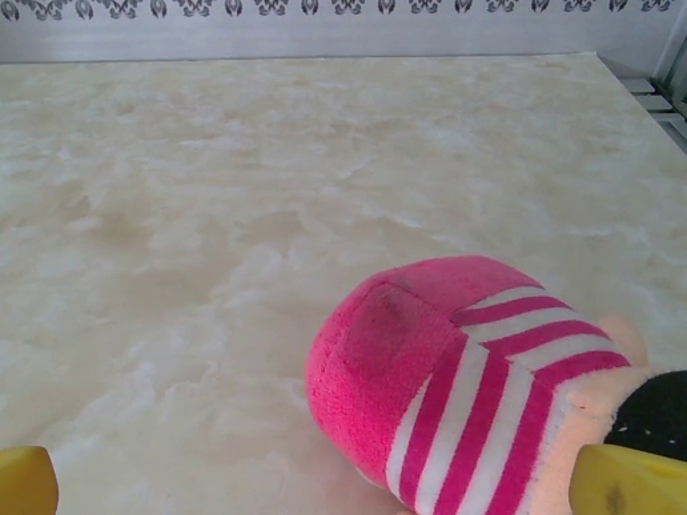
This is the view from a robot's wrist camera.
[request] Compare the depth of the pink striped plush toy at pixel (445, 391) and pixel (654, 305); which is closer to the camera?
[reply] Depth-wise, of the pink striped plush toy at pixel (445, 391) and pixel (654, 305), the nearer is the pink striped plush toy at pixel (445, 391).
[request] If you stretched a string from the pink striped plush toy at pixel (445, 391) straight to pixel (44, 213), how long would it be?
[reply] The distance from the pink striped plush toy at pixel (445, 391) to pixel (44, 213) is 25.1 centimeters.
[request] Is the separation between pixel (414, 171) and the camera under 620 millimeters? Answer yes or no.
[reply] Yes
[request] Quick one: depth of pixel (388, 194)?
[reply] In this image, the depth of pixel (388, 194) is roughly 30.3 centimeters.
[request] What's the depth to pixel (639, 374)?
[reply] Pixel (639, 374) lies at roughly 12.8 centimeters from the camera.
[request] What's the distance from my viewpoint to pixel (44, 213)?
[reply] The camera is separated from pixel (44, 213) by 28.4 centimeters.
